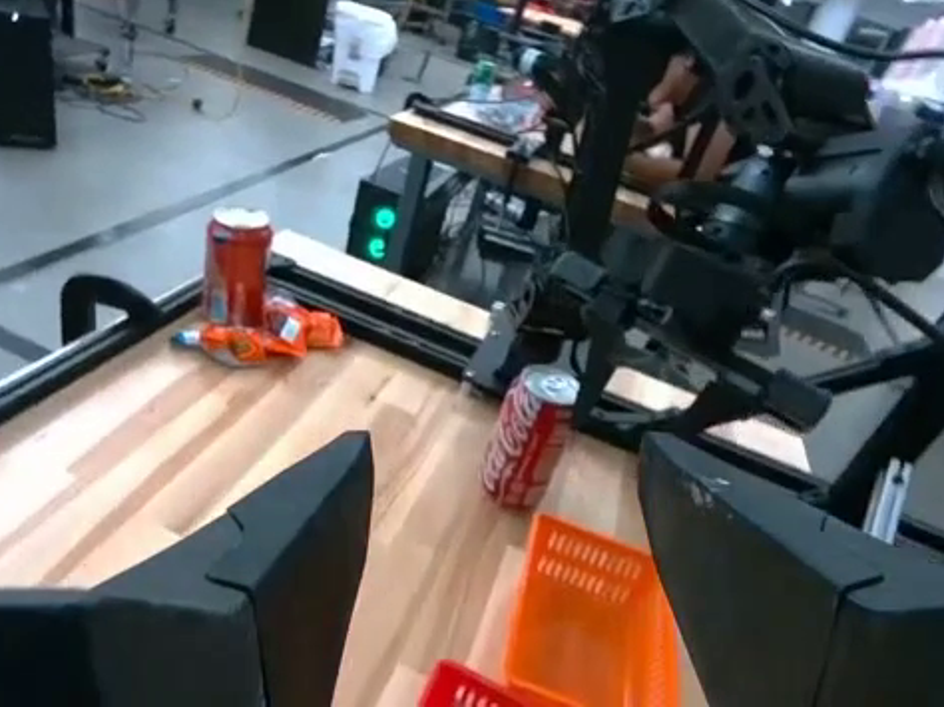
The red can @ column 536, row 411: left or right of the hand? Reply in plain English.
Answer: In the photo, the red can @ column 536, row 411 is found to the right of the gripper.
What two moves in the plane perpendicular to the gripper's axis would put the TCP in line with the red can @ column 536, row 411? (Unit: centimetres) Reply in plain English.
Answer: The in-plane displacement from the gripper axis to the red can @ column 536, row 411 amounts to 5.6 centimetres to the right and 17.1 centimetres down.
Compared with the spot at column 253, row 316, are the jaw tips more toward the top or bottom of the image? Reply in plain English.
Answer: The jaw tips are nearer the bottom of the image than the spot at column 253, row 316.
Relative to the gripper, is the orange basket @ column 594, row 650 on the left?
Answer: Nope.
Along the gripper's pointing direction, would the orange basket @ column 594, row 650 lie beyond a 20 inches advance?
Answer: Nope.
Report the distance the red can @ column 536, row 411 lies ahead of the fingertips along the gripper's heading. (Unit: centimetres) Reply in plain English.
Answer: In the pointing direction, the distance still to close between the jaws and the red can @ column 536, row 411 is 38.9 centimetres.
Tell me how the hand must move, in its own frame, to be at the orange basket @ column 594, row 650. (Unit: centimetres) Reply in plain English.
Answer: The fingertips will meet the orange basket @ column 594, row 650 after a gripper-frame move of 9.5 centimetres to the right, 32.1 centimetres down and 28.4 centimetres forward.
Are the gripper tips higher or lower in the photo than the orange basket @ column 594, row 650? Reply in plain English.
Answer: In the photo, the gripper tips appear higher than the orange basket @ column 594, row 650.
